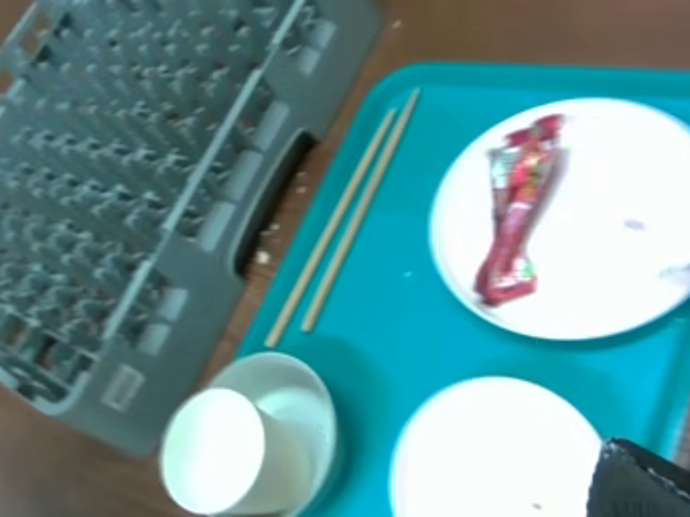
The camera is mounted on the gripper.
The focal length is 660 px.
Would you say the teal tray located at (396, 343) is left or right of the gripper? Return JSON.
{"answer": "right"}
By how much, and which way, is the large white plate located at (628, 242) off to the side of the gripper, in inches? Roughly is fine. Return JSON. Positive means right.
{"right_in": 9}
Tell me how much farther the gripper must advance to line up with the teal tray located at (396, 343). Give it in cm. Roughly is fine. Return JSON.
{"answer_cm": 33}
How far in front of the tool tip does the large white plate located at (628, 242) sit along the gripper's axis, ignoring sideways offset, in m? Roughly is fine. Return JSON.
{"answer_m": 0.32}
